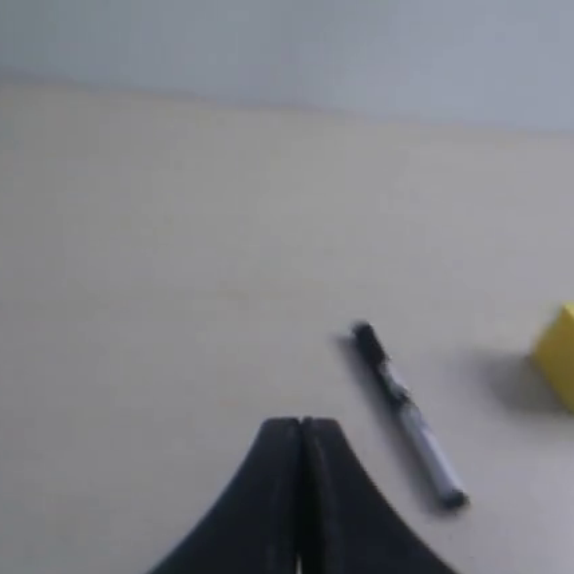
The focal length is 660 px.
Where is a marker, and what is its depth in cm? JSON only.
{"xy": [450, 491], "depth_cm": 41.4}
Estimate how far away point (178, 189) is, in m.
0.574
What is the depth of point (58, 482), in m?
0.356
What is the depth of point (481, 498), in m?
0.424
